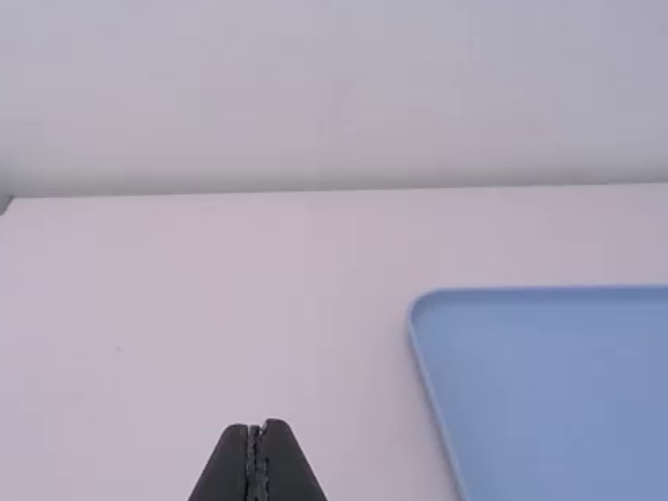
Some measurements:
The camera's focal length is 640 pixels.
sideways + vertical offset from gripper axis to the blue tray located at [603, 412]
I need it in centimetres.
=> right 19.2 centimetres, then down 17.4 centimetres
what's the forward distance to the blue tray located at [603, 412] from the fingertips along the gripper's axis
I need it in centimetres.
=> 20.1 centimetres
